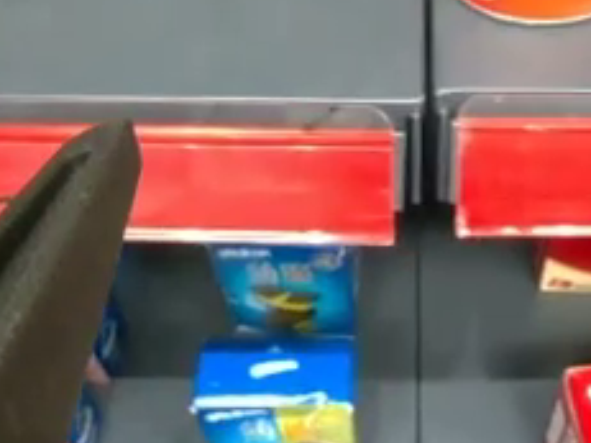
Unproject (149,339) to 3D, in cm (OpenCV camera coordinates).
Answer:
(-10.7, 8.8, 65.9)

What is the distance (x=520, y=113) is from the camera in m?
0.267

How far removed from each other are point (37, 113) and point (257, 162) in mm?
79

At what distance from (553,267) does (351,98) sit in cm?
41.9

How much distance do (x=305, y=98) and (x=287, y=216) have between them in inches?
1.59

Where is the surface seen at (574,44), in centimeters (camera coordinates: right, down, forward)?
(9.5, -6.0, 27.4)

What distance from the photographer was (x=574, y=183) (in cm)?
26.6

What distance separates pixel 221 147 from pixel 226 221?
2.9 centimetres

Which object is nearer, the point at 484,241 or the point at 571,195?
the point at 571,195

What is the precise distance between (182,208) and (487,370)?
1.327 ft

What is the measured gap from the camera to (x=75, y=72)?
0.992 ft

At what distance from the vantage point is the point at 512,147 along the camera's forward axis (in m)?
0.262

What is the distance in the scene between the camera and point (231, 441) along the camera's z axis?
54.9cm

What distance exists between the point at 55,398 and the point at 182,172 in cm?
19.0

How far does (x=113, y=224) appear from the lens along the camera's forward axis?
0.379 ft

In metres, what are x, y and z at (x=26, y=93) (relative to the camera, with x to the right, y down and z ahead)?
(-0.090, -0.044, 0.299)

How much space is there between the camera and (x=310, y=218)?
0.288m

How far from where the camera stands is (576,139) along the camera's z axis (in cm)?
25.7

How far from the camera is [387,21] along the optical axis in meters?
0.294
